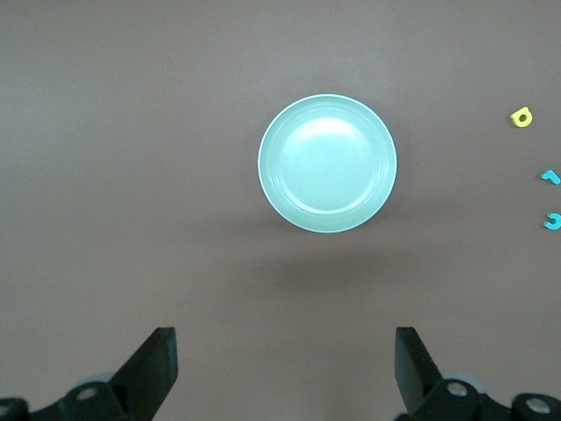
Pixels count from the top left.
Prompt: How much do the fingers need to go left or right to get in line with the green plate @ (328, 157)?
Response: right by 3.6 centimetres

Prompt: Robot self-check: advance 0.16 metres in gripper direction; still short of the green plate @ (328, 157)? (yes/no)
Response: yes

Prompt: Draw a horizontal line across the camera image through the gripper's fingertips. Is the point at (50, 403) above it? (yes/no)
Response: no

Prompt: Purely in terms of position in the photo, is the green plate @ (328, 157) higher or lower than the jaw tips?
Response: higher

